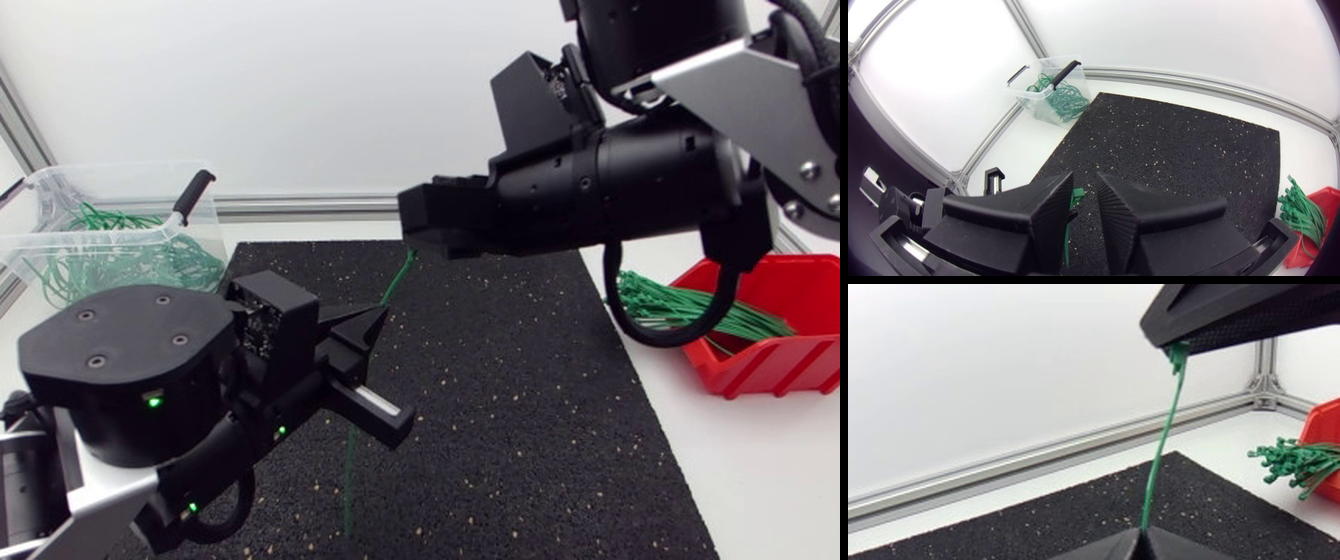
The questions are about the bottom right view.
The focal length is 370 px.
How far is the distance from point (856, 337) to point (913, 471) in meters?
0.23

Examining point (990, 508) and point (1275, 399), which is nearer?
point (990, 508)

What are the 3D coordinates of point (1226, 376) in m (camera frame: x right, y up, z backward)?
(0.302, 0.108, -0.809)

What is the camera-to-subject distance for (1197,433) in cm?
71.4

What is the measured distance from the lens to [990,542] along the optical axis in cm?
42.1

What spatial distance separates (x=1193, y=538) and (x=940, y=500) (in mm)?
374

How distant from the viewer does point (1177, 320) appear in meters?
0.11

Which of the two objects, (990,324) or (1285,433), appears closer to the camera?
(990,324)

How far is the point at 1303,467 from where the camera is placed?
1.254 feet

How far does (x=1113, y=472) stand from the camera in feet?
1.85

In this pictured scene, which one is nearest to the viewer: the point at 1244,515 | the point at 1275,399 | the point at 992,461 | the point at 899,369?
the point at 1244,515

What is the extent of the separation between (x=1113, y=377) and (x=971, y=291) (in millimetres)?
299

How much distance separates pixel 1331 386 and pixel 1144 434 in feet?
1.43

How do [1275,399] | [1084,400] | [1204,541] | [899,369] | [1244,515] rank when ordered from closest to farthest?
[1204,541] → [1244,515] → [899,369] → [1084,400] → [1275,399]

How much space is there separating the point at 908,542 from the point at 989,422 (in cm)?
23.7

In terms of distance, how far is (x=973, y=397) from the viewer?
56.3cm

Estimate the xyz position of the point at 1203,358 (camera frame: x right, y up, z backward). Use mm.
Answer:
(232, 139, -763)

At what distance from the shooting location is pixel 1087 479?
1.902 ft

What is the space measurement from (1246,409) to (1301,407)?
13.4 cm

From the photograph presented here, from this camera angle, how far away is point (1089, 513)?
0.47 meters

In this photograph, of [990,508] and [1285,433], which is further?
[1285,433]

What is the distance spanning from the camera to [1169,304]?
111mm

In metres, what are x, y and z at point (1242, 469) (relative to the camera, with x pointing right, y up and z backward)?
(0.239, -0.076, -0.562)
